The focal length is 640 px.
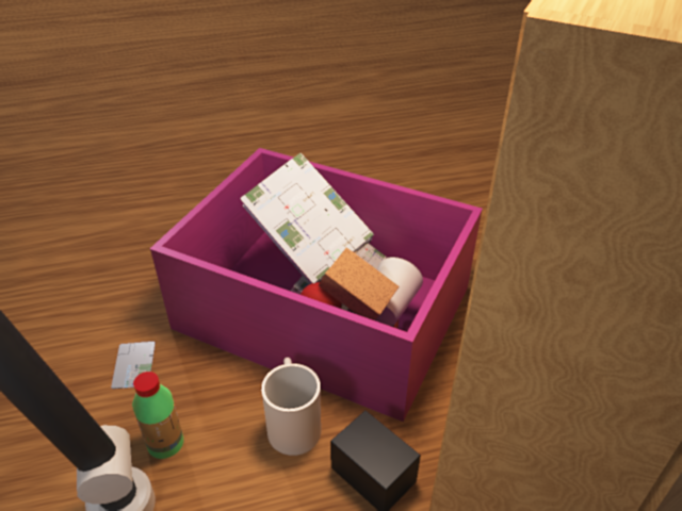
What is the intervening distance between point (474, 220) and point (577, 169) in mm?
554

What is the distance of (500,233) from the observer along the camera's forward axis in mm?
467

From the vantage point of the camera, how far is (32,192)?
1.304m

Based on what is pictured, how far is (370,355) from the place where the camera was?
0.835 m

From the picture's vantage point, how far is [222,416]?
90.0 cm

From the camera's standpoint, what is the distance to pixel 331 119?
1.529 meters

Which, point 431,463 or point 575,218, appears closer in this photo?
point 575,218

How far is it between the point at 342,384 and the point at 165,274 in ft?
0.995

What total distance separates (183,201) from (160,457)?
1.898ft

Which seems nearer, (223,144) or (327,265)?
(327,265)

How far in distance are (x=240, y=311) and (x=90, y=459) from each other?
0.955 feet

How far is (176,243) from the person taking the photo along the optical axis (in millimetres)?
948

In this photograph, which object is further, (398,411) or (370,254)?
(370,254)

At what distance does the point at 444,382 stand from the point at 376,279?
19.1 cm

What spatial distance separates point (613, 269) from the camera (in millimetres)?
442

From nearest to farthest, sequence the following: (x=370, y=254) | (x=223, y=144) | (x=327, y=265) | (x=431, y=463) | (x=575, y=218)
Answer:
(x=575, y=218), (x=431, y=463), (x=327, y=265), (x=370, y=254), (x=223, y=144)

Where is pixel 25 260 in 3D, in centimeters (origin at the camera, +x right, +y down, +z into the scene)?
(-56.8, 0.9, 114.7)

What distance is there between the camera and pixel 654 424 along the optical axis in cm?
51.1

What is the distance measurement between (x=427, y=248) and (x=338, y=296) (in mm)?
230

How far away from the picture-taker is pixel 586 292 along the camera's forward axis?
0.464 m

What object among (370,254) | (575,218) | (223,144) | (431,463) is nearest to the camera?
(575,218)

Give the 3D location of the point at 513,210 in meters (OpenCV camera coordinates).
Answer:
(0.121, -0.032, 0.450)

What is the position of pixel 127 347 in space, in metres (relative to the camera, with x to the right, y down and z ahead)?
(-0.332, 0.143, 0.993)
